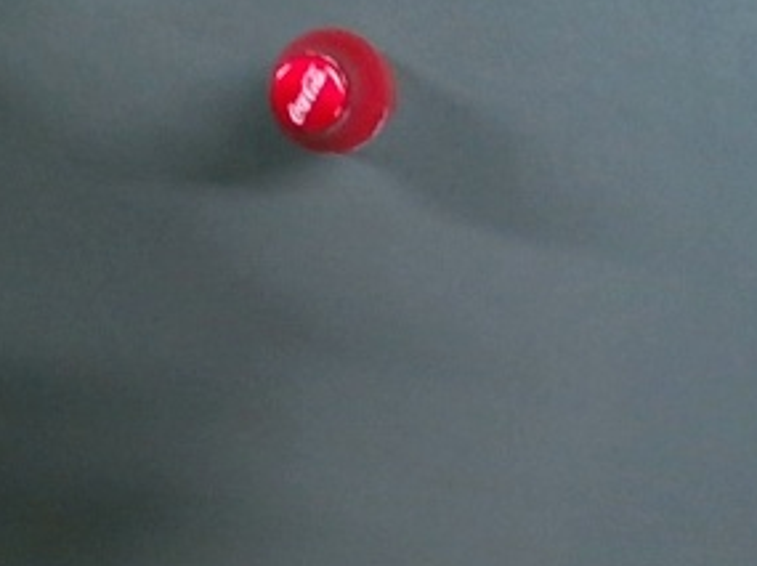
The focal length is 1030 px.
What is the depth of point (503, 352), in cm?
57.3
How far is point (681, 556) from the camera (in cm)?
60.3
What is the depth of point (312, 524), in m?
0.61
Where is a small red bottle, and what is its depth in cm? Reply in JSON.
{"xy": [333, 81], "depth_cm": 36.8}
